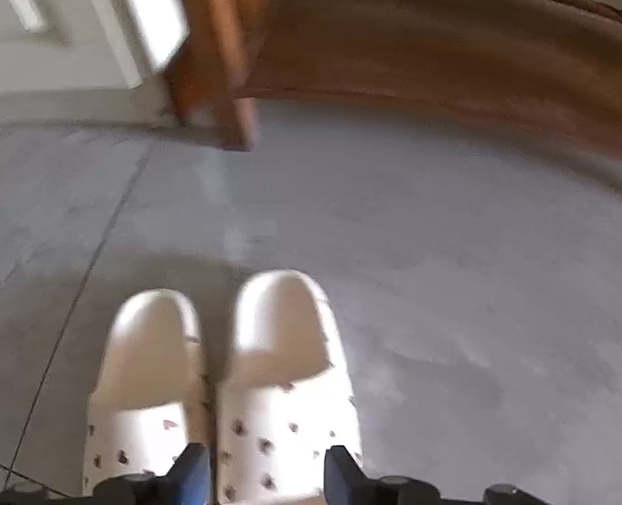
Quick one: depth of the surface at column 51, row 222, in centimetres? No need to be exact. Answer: I'd estimate 53 centimetres.
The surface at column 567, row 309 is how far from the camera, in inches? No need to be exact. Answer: 18 inches, roughly.
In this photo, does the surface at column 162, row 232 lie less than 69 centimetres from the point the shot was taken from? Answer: yep
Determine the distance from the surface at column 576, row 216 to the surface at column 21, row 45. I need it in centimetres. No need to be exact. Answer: Somewhere around 66 centimetres.
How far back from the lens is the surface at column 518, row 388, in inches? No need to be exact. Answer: About 16 inches.
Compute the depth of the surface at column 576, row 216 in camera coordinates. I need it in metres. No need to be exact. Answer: 0.50 metres or so.
